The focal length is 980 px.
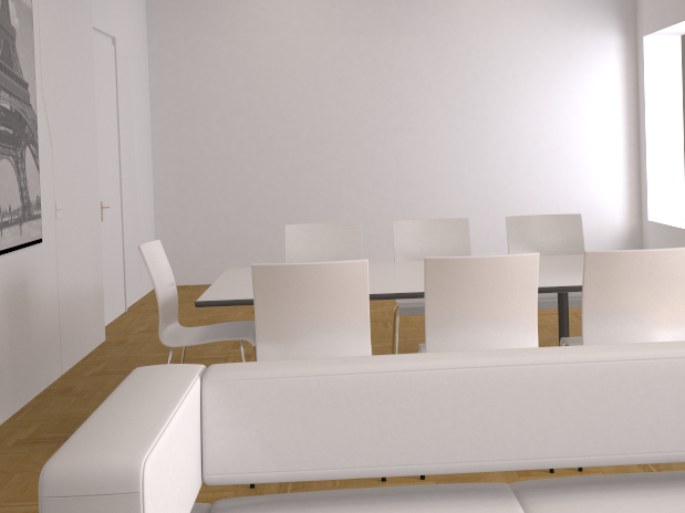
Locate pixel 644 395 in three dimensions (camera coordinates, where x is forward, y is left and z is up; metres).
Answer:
(2.36, -0.73, -0.33)

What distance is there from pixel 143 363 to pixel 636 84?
6.27 metres

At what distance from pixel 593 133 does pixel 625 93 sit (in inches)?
21.6

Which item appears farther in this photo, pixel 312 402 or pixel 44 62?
pixel 44 62

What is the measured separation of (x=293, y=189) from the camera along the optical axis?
1038 cm

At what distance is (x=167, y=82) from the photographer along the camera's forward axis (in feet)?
33.7

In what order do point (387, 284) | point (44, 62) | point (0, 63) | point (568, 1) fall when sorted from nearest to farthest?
point (387, 284) < point (0, 63) < point (44, 62) < point (568, 1)

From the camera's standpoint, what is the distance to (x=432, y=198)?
34.1 feet

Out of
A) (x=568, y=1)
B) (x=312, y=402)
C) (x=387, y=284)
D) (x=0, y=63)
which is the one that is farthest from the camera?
(x=568, y=1)

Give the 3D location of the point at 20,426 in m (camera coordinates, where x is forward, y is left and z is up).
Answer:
(5.26, 1.66, -0.87)

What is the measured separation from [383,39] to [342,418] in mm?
8298

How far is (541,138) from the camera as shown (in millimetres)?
10318

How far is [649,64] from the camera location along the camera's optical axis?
1001 centimetres

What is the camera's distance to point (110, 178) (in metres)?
8.39

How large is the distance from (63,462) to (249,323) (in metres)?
3.43

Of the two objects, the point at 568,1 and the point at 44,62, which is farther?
the point at 568,1

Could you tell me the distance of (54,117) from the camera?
6.32 metres

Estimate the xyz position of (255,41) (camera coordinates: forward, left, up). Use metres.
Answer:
(10.20, 0.92, 2.26)

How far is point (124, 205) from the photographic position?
355 inches

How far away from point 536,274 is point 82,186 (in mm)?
3974

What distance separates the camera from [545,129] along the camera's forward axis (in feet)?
33.8

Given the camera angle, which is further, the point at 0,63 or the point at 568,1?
the point at 568,1

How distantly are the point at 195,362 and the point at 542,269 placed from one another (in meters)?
2.63
